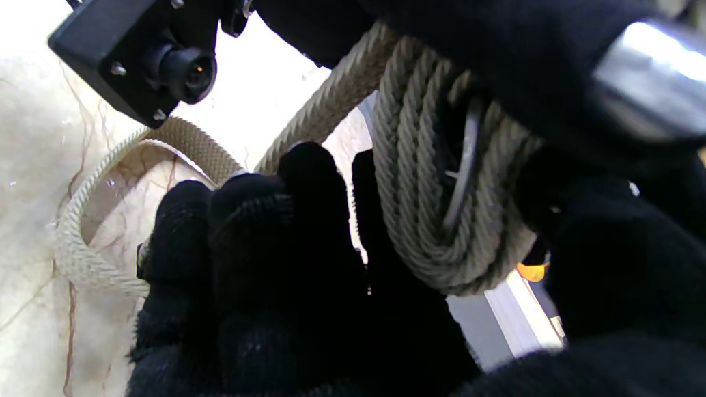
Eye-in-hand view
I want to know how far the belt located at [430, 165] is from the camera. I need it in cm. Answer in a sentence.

I'd say 9.2 cm.

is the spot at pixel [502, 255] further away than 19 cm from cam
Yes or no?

no

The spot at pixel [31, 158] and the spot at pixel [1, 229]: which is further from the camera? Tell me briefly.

Looks like the spot at pixel [31, 158].

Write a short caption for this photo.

Black-gloved fingers with a coiled beige woven strap

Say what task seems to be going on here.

Coiling up a woven belt or strap

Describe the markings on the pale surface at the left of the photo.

It has thin brownish veins running through it, like marble.

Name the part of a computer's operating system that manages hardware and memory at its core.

The kernel

